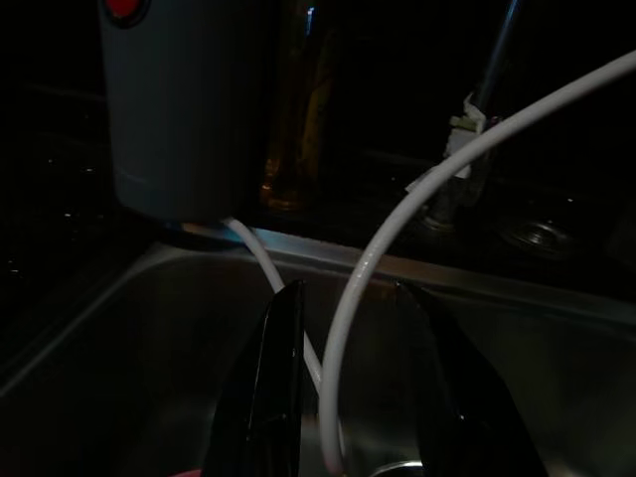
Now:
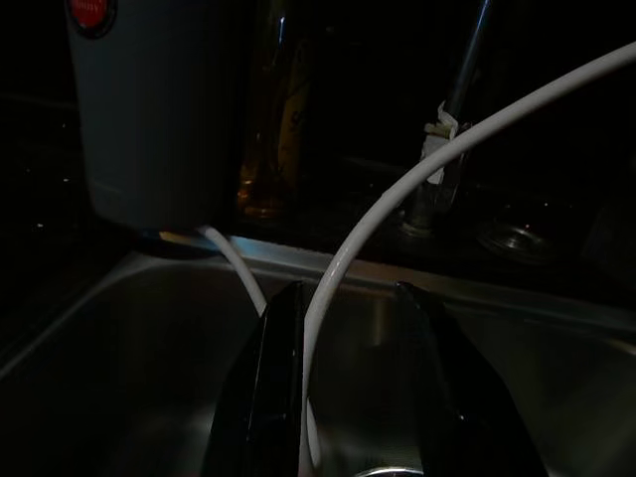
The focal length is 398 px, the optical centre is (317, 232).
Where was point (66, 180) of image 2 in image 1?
[89, 170]
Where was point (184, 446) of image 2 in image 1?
[205, 437]
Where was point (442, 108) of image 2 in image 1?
[469, 101]
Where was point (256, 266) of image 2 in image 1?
[279, 259]
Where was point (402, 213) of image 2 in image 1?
[426, 207]
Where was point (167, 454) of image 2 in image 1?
[188, 444]
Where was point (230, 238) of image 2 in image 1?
[253, 231]
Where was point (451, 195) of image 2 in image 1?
[478, 189]
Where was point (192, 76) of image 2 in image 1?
[222, 65]
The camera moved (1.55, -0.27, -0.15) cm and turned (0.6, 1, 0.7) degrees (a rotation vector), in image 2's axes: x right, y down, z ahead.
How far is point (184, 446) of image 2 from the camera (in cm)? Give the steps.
In image 1: (205, 437)
Lens distortion: small
Corrected for the turn = (205, 437) rotated by (-0.6, -1, -0.7) degrees = (199, 445)
Shift in x = 199 - 184 = 15 px
Pixels from centre = 199 - 317 = -118 px
Depth = (focal length · move right - pixels from centre · move ahead) / shift = (398 · 1.55 - (-118) · (-0.15)) / 15 = (616.9 - 17.7) / 15 = 599.2 / 15 = 39.9 cm
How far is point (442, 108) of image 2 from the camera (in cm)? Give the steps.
In image 1: (469, 101)
Lens distortion: small
Corrected for the turn = (469, 101) rotated by (-0.6, -1, -0.7) degrees = (459, 105)
Shift in x = 459 - 442 = 17 px
Pixels from centre = 459 - 317 = 142 px
Depth = (focal length · move right - pixels from centre · move ahead) / shift = (398 · 1.55 - 142 · (-0.15)) / 17 = (616.9 - (-21.3)) / 17 = 638.2 / 17 = 37.5 cm
